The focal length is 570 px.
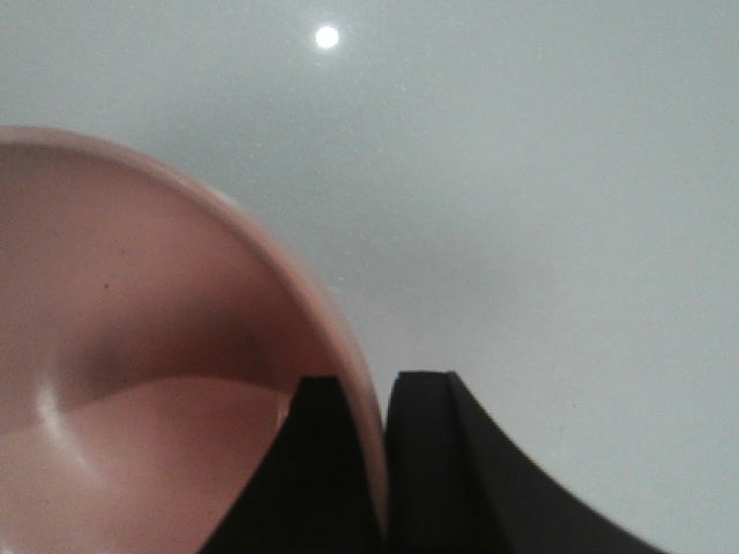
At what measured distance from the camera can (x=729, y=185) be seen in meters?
0.261

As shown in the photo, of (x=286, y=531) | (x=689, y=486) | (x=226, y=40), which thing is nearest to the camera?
(x=286, y=531)

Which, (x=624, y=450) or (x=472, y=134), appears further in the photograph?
(x=472, y=134)

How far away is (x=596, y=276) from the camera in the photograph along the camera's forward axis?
0.855 ft

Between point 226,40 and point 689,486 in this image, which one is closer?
point 689,486

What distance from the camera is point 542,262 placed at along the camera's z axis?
264mm

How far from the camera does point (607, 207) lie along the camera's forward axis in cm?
26.5

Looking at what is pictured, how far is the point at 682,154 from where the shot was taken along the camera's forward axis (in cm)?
26.5

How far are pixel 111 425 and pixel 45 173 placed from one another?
0.075 metres

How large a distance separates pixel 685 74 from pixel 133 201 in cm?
25.8

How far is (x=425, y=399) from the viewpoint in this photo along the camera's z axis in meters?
0.101

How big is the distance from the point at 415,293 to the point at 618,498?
0.404 feet

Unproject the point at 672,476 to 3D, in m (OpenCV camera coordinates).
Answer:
(0.131, 0.091, 0.246)

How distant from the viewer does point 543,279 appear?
0.262 metres

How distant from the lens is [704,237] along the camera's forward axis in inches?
10.18

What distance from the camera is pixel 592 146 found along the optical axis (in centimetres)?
26.9

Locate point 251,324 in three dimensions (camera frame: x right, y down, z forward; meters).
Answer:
(-0.032, 0.017, 0.157)

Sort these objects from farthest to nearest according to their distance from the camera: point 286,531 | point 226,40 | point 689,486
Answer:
point 226,40
point 689,486
point 286,531

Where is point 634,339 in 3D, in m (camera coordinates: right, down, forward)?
(0.120, 0.034, 0.255)

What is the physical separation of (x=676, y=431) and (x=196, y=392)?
0.671ft

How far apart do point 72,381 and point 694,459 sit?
244 mm

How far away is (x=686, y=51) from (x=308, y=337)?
23.5cm

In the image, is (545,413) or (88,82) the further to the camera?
(88,82)
